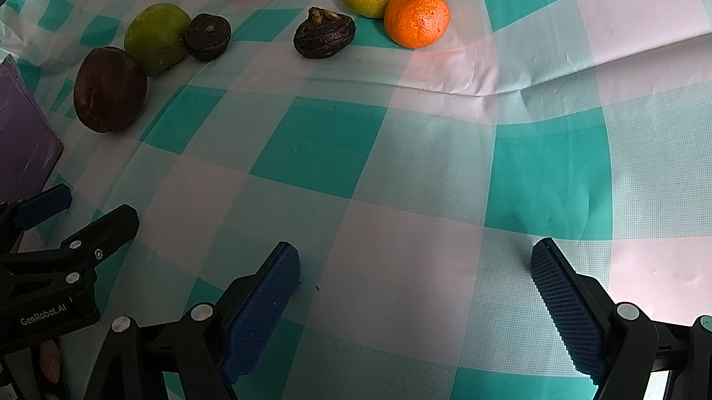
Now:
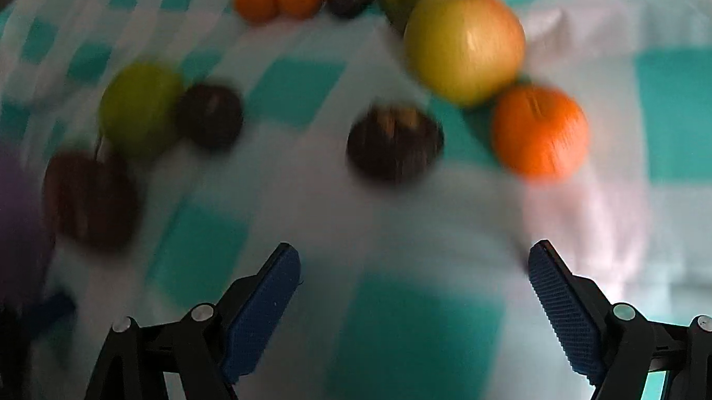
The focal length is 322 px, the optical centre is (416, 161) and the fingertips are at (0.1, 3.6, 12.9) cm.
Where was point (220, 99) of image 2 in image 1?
[216, 24]
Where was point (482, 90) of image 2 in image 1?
[380, 0]
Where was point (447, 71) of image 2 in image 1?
out of view
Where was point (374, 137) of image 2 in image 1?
[309, 26]
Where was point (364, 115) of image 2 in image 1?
[305, 19]
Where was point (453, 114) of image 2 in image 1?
[368, 23]
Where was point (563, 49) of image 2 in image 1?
out of view
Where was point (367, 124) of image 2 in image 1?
[306, 22]
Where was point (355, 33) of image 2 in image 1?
out of view
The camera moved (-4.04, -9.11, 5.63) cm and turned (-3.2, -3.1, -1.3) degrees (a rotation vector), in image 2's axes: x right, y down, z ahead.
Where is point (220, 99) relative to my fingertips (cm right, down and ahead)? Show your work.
Same point in image 1: (216, 24)
Lens distortion: too large to triangulate
Estimated depth ≈ 15.0 cm
Right of the camera ≈ -10.7 cm
Down from the camera ≈ -3.4 cm
From the fingertips = (right, down, depth) − fingertips = (-10.7, -3.4, 15.0) − (0.1, 3.6, 12.9) = (-10.8, -7.0, 2.1) cm
Is that point where the fingertips would close? no
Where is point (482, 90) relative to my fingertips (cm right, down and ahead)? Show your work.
Same point in image 1: (380, 0)
Lens distortion: too large to triangulate
Estimated depth ≈ 14.3 cm
Right of the camera = (x − centre x) × depth / focal length = (482 − 416) × 14.3 / 322 = 2.9 cm
Down from the camera = (y − centre y) × depth / focal length = (90 − 161) × 14.3 / 322 = -3.2 cm
From the fingertips = (right, down, depth) − fingertips = (2.9, -3.2, 14.3) − (0.1, 3.6, 12.9) = (2.8, -6.8, 1.4) cm
Is that point where the fingertips would close? no
